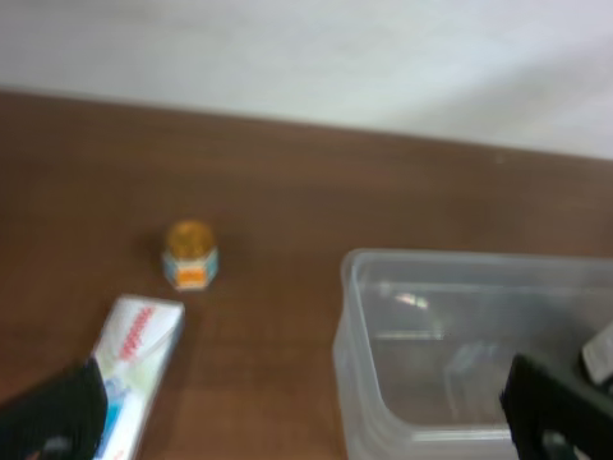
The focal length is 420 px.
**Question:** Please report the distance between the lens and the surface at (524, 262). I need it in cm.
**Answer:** Its depth is about 31.7 cm.

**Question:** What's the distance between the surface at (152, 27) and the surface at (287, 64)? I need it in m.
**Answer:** Looks like 0.181 m.

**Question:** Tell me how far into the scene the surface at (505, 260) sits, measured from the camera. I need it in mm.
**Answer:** 315 mm, roughly.

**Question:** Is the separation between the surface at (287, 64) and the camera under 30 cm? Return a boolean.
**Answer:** False

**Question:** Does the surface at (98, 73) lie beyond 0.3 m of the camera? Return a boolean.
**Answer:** True

